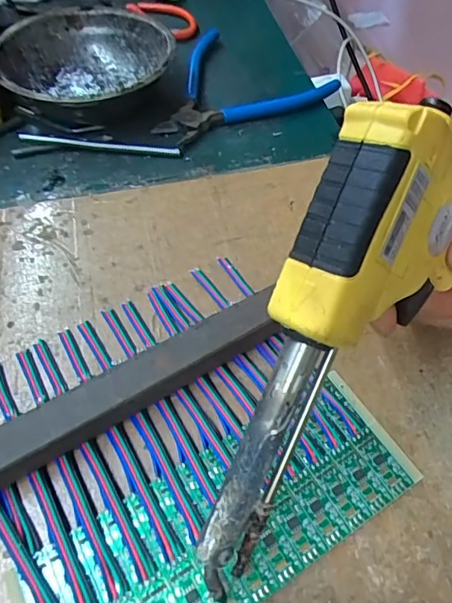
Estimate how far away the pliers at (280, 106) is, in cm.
39.8
